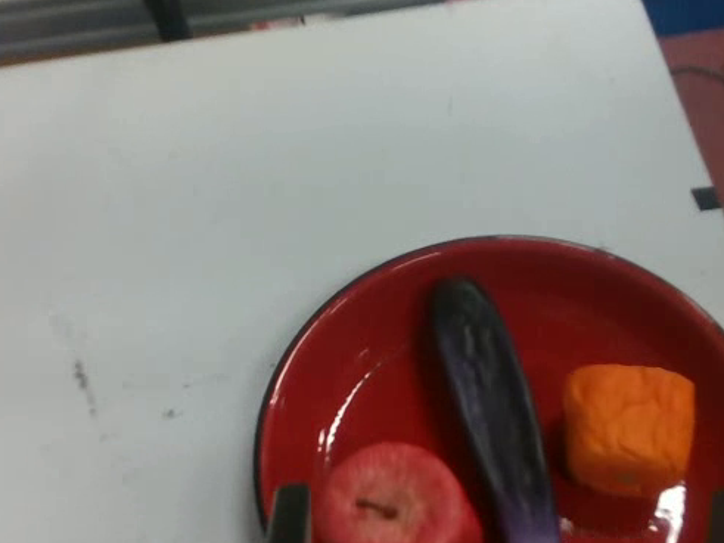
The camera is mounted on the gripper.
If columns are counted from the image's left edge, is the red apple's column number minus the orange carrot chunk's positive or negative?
Negative.
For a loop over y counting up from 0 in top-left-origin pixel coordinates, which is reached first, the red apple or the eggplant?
The eggplant.
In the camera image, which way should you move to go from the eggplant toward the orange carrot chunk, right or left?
Right.
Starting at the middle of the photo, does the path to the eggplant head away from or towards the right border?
Towards.
